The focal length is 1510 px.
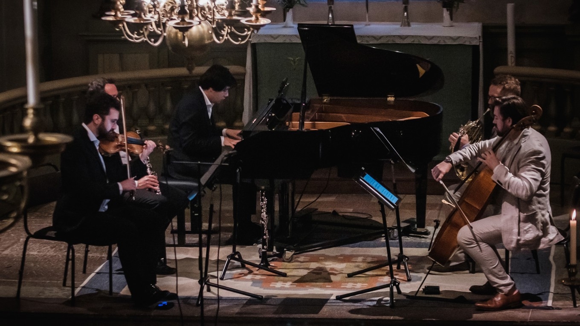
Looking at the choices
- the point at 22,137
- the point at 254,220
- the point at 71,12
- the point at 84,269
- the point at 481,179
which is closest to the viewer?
the point at 22,137

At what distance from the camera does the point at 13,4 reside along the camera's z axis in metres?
13.7

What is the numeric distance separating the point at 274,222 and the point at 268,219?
157 millimetres

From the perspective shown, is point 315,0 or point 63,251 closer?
point 63,251

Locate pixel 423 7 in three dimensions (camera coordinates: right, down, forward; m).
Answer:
(1.48, -1.72, 16.81)

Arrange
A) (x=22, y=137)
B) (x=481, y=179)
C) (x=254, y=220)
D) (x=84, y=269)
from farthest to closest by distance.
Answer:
(x=254, y=220) → (x=84, y=269) → (x=481, y=179) → (x=22, y=137)

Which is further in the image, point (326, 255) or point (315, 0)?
point (315, 0)

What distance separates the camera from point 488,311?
821cm

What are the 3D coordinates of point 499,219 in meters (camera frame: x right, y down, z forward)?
(1.13, 0.30, 8.15)

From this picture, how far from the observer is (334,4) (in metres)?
17.1

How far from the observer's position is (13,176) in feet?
6.61

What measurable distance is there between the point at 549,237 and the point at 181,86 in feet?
25.6

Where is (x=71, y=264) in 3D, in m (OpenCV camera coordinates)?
(-1.20, 0.56, 8.30)

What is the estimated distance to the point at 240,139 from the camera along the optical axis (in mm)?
10687

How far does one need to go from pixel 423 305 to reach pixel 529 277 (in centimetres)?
119

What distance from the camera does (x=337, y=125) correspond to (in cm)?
1141

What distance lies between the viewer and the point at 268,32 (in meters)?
14.7

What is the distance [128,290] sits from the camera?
9.14 meters

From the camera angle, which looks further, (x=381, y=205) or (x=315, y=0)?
(x=315, y=0)

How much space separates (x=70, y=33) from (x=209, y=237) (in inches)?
358

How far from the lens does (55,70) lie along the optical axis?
55.8ft

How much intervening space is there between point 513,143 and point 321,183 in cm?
600

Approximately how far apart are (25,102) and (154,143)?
10.7 feet
